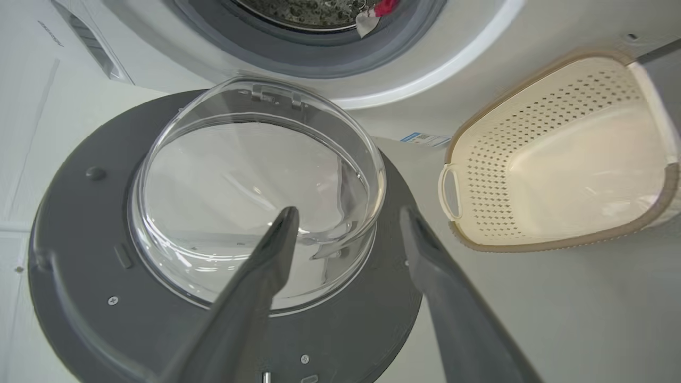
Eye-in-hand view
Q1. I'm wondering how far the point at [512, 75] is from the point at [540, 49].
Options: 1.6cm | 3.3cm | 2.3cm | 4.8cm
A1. 4.8cm

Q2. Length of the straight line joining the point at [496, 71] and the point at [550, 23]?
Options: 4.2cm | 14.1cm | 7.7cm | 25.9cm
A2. 7.7cm

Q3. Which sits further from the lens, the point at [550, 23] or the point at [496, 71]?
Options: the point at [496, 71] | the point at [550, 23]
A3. the point at [496, 71]

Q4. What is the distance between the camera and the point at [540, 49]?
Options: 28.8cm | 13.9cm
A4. 28.8cm

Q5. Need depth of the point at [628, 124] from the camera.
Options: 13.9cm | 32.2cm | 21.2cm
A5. 32.2cm

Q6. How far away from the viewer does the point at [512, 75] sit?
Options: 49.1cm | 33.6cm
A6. 33.6cm

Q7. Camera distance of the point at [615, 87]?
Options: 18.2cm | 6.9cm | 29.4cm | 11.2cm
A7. 29.4cm

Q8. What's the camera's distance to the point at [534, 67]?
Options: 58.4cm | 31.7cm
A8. 31.7cm

